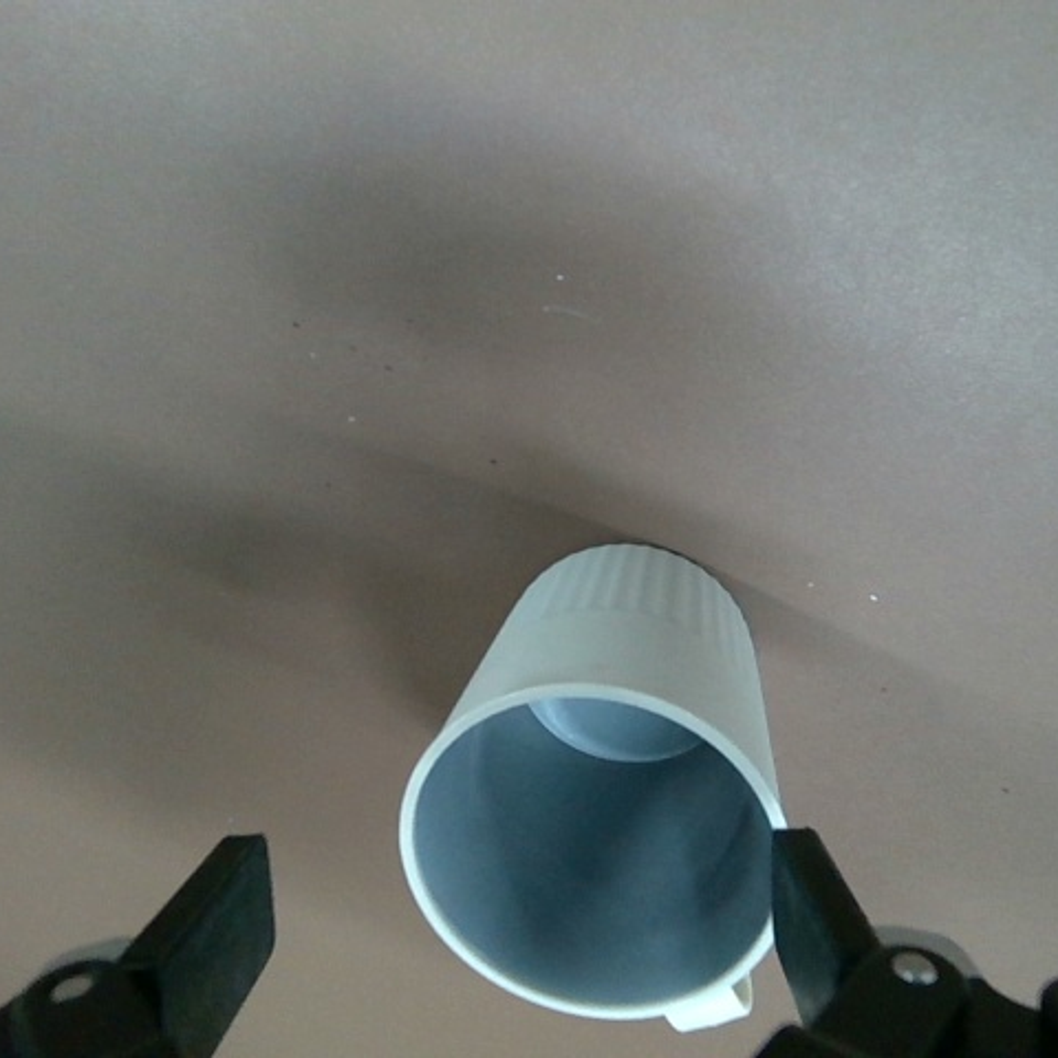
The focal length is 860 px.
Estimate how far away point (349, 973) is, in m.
0.31
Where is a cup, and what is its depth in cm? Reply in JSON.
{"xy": [591, 810], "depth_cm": 24.5}
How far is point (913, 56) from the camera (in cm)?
19.6
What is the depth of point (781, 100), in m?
0.20
